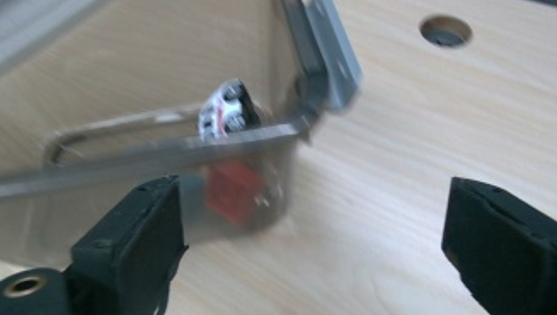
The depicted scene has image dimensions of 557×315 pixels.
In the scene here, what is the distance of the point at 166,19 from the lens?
1.324ft

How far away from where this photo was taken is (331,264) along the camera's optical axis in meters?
0.246

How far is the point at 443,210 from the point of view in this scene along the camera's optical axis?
0.862 ft

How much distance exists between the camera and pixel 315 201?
10.73 inches

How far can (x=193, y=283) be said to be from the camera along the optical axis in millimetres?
244

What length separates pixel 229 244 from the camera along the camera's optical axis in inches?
10.17

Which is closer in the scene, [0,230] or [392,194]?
[0,230]

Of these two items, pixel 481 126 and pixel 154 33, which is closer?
pixel 481 126

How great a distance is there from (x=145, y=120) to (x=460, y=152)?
262 mm

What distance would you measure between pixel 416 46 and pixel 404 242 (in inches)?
7.96

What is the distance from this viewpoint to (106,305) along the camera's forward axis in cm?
6.6

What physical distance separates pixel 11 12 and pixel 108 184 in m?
0.386

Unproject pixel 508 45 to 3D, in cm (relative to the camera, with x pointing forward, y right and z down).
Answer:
(35.3, 21.9, -10.7)

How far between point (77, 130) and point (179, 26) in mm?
152

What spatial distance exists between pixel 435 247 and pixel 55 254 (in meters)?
0.246

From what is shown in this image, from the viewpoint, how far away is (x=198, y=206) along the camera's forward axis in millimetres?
202

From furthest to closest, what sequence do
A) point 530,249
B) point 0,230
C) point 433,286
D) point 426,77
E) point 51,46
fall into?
point 51,46 > point 426,77 > point 433,286 > point 0,230 > point 530,249

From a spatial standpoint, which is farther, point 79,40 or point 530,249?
point 79,40

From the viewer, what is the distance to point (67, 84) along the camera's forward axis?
1.171 feet

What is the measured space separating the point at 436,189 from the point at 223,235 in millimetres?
159

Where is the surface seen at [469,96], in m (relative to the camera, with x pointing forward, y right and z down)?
(0.320, 0.165, -0.053)

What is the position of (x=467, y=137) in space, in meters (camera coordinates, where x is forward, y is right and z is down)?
(0.297, 0.152, -0.016)

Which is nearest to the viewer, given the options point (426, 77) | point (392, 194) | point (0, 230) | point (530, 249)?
point (530, 249)
